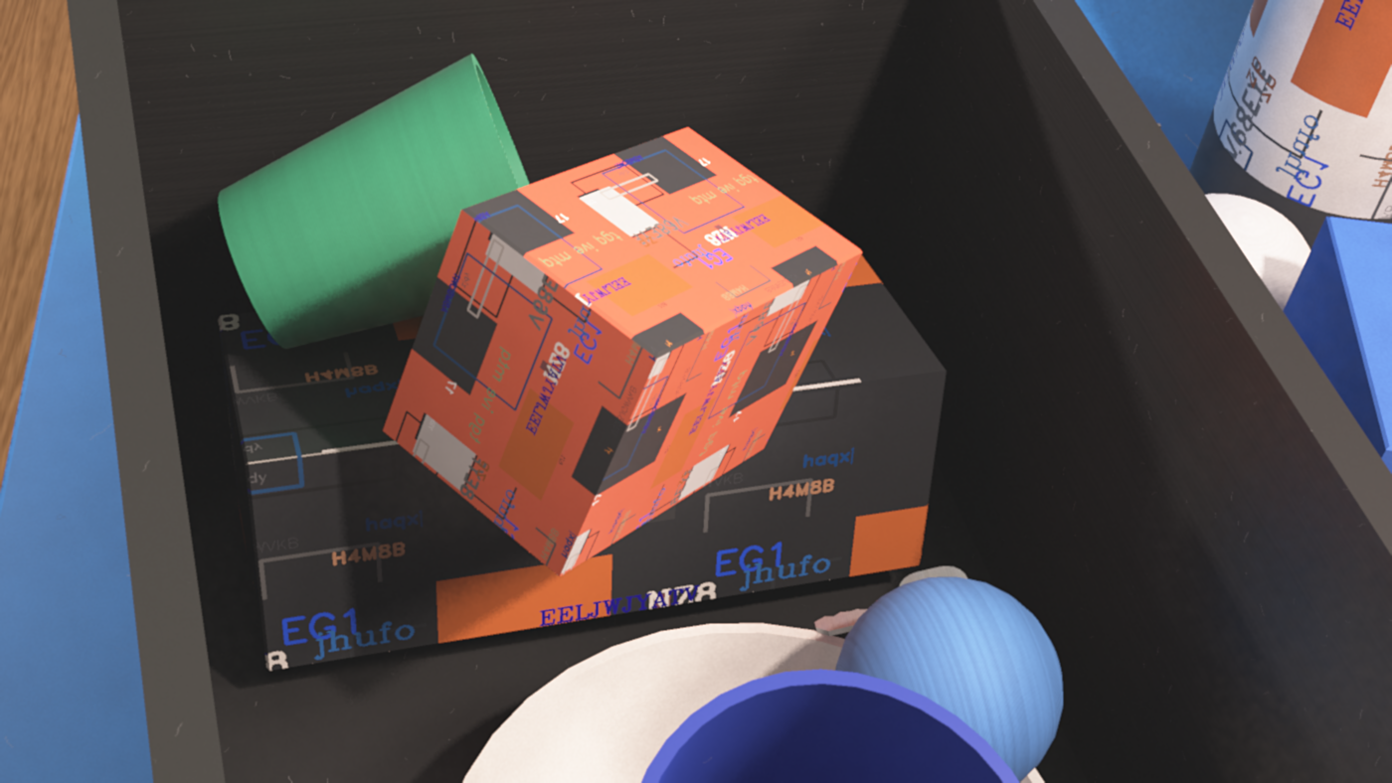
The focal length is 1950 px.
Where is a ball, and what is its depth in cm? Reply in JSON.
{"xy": [965, 661], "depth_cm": 46.1}
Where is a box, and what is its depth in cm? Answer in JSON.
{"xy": [614, 341], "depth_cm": 43.0}
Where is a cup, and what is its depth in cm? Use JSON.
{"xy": [369, 209], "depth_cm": 50.0}
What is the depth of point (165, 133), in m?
0.549
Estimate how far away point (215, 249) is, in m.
0.585
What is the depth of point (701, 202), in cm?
48.4
